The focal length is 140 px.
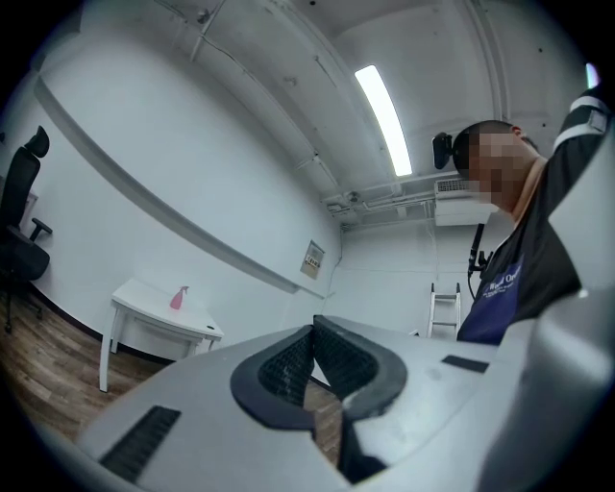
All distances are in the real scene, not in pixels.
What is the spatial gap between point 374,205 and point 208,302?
2851 mm

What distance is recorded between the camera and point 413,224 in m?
2.41

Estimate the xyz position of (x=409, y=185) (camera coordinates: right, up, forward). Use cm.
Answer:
(167.0, 100.4, 208.2)

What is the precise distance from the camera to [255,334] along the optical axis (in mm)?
1653

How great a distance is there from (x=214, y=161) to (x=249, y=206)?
2.000 ft

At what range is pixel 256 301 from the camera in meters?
1.72

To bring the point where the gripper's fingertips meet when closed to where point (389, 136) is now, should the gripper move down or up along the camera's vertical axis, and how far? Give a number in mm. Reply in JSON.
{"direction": "up", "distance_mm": 1128}

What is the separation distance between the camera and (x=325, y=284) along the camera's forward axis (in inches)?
103.76

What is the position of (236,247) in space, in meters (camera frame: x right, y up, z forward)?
(-0.779, -0.026, 1.416)

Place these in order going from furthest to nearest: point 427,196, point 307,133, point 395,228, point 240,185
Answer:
point 395,228, point 427,196, point 307,133, point 240,185

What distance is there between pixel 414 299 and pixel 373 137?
2366 millimetres

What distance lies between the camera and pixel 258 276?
1.78 meters

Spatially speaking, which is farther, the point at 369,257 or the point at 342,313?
the point at 369,257

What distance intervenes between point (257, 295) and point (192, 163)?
1643 mm

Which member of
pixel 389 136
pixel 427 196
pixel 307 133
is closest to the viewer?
pixel 389 136

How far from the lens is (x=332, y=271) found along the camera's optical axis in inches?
112.02

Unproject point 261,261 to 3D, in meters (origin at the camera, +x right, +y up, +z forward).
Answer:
(-0.582, -0.199, 1.644)

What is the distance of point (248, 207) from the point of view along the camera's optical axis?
1535mm

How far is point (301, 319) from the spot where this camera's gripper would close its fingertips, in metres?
2.41

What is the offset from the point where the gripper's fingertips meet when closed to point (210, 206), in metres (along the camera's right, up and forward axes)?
(-0.980, 0.430, 1.103)

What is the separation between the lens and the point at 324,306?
8.349 feet

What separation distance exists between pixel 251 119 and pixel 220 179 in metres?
1.05

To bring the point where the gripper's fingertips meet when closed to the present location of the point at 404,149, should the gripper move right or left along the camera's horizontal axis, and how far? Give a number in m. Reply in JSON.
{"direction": "right", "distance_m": 0.947}

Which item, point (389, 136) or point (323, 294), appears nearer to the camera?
point (389, 136)

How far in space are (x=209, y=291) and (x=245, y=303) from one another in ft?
1.53

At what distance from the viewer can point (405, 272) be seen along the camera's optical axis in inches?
81.80

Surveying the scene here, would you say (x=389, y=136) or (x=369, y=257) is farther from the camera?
(x=369, y=257)
